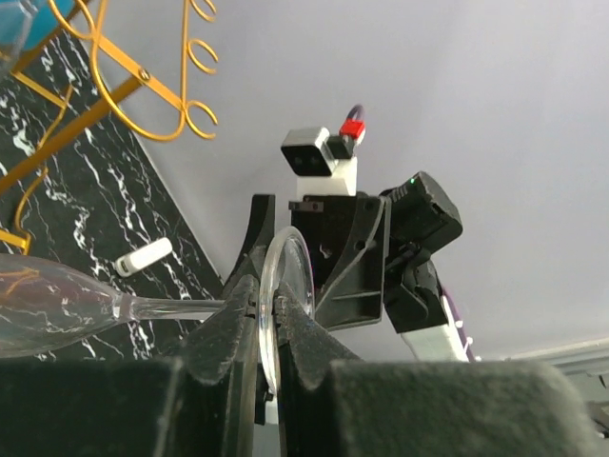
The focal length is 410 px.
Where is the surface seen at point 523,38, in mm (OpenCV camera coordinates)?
(302, -262, 591)

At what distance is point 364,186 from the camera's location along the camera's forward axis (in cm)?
73.7

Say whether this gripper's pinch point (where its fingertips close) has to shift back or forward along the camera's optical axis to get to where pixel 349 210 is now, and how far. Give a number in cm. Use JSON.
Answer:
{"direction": "forward", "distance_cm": 20.5}

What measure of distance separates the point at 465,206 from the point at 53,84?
702 mm

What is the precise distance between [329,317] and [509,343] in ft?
2.144

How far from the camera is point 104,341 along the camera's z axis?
21.74 inches

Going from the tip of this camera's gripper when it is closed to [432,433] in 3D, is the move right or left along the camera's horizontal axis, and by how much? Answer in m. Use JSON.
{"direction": "right", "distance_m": 0.024}

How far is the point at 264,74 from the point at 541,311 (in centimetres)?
65.1

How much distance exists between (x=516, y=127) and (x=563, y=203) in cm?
14.9

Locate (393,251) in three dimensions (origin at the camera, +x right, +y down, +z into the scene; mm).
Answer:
(89, 24, 425)

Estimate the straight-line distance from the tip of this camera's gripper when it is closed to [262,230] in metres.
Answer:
0.229

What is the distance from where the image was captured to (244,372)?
2.72 inches

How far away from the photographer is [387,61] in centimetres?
64.9

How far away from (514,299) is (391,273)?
0.454 m

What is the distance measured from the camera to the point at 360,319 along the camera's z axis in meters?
0.326

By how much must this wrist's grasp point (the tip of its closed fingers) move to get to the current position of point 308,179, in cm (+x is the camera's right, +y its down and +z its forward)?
(1.8, -6.5, 23.8)

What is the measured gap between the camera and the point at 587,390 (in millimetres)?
780

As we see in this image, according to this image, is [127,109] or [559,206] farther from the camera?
[127,109]

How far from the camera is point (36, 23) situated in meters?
0.361

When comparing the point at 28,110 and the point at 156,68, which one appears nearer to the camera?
the point at 28,110

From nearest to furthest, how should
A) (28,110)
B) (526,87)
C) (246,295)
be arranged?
(246,295)
(28,110)
(526,87)

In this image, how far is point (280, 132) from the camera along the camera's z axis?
0.739 meters

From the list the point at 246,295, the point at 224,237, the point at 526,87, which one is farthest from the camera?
the point at 224,237

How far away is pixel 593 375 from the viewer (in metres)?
0.769

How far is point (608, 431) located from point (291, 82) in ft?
2.354

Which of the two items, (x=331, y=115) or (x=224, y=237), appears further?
(x=224, y=237)

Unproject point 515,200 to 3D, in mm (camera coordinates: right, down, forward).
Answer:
(338, -45, 689)
